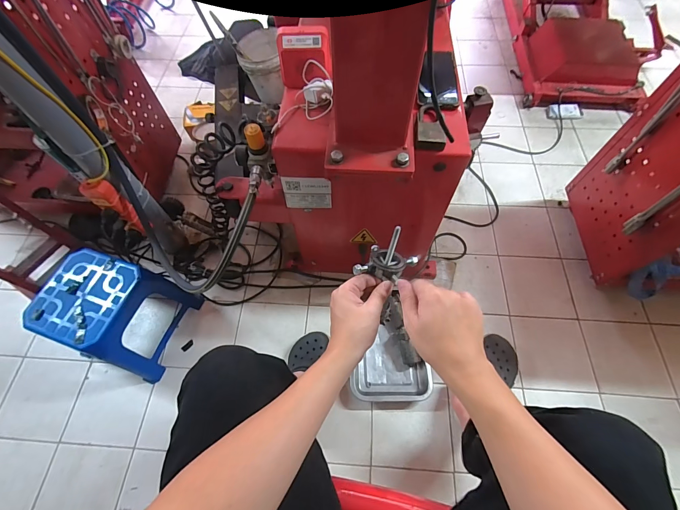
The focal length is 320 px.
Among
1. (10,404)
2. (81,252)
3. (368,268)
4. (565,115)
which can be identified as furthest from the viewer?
(565,115)

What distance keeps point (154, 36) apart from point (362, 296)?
2144 mm

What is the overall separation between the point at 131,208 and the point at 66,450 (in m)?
0.664

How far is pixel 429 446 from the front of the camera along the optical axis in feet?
2.663

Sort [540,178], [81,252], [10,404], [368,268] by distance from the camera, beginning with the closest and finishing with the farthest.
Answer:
[368,268], [81,252], [10,404], [540,178]

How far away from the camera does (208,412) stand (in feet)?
1.130

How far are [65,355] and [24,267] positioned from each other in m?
0.299

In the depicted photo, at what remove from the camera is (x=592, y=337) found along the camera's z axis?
0.931 metres

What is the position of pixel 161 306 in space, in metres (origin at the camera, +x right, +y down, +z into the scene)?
(-0.567, 0.164, 1.012)

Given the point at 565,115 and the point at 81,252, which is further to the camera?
the point at 565,115

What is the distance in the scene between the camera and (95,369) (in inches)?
36.58

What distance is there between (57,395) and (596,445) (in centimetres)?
122.4

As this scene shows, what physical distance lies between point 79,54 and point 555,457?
116.4 centimetres

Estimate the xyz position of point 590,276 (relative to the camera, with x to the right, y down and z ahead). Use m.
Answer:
(0.782, 0.067, 0.999)

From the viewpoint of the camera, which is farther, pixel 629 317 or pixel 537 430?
pixel 629 317

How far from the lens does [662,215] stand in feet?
2.408

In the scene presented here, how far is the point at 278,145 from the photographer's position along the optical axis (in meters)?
0.575

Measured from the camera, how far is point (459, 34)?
1.767 m

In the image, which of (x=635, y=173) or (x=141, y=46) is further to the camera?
(x=141, y=46)

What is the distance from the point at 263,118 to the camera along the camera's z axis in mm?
677

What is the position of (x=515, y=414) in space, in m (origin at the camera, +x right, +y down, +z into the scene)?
(0.164, 0.149, 0.299)

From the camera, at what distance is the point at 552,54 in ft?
4.556

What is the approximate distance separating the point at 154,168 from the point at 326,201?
2.415 ft
